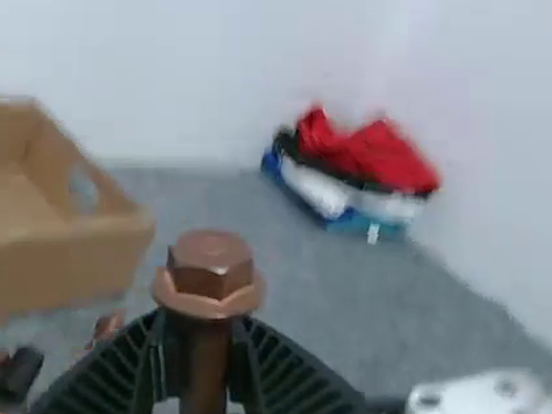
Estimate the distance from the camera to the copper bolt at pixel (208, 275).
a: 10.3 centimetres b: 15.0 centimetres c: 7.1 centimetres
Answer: a
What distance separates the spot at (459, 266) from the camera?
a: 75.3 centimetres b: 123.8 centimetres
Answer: a
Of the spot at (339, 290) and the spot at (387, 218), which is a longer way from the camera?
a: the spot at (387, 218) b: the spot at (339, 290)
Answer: a
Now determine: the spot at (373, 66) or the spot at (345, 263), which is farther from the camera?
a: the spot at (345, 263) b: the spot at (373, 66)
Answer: b
